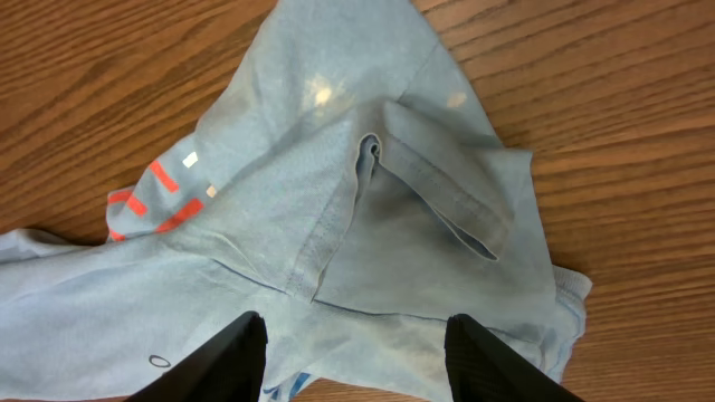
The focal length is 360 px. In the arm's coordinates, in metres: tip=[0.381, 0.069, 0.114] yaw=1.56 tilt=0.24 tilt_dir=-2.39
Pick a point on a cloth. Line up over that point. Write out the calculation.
Cloth: at (333, 213)
Spot straight below the gripper: (387, 216)
Error right in the image: about -0.028 m
Error up in the image: about 0.002 m
Image right, in the arm's axes = (cos(yaw), sin(yaw)) = (cos(1.56), sin(1.56)) = (0.011, 1.000)
Image up, in the arm's axes = (-sin(yaw), cos(yaw)) = (-1.000, 0.011)
Move = error right * image right + error up * image up = -0.028 * (0.011, 1.000) + 0.002 * (-1.000, 0.011) = (-0.002, -0.028) m
New position = tip + move = (0.381, 0.069) + (-0.002, -0.028) = (0.379, 0.041) m
Distance to move = sqrt((-0.002)^2 + (-0.028)^2) = 0.028 m
Lined up before the move (within 0.02 m)? 0.028 >= 0.02, so no
